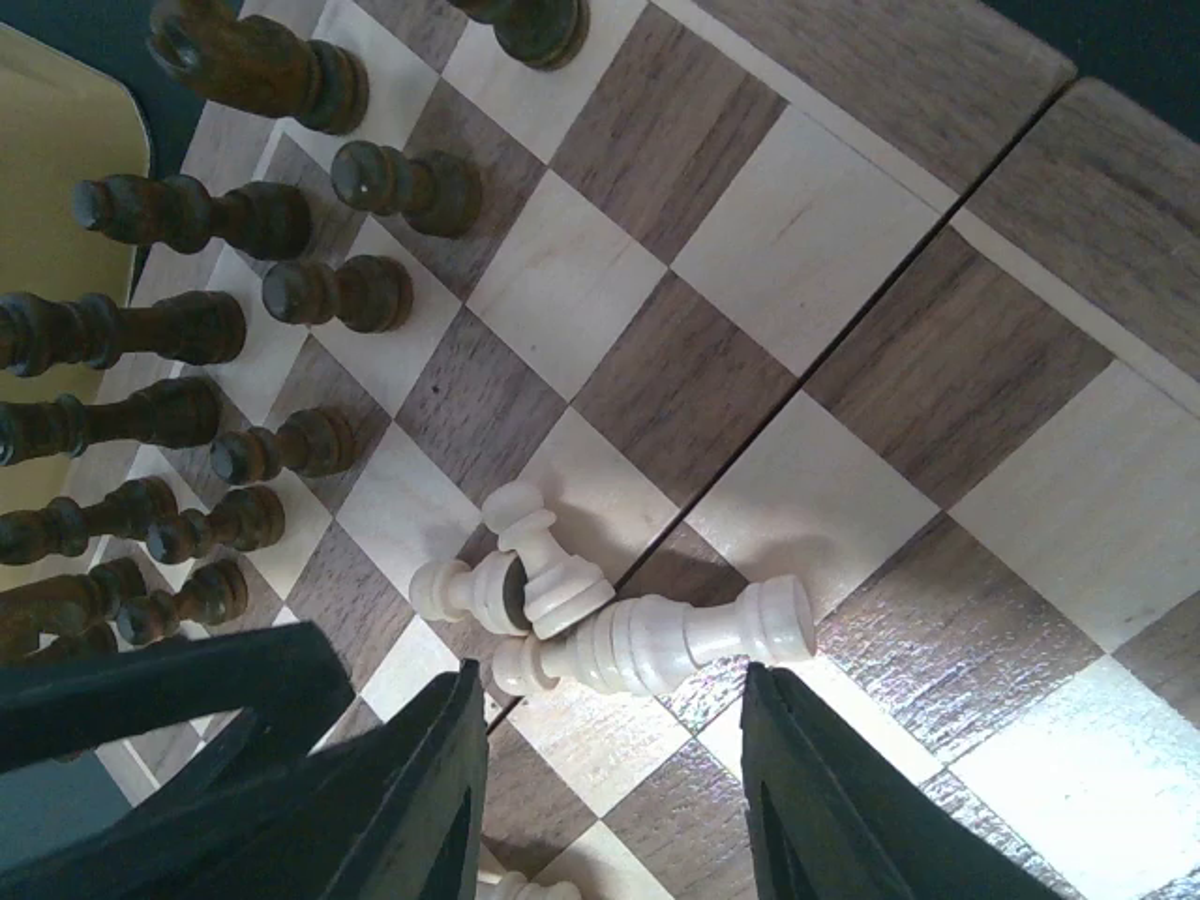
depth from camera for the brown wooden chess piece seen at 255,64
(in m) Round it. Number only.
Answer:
0.12
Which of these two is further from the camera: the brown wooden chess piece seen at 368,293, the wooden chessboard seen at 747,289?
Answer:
brown wooden chess piece
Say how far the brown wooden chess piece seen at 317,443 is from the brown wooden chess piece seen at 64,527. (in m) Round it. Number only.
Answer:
0.07
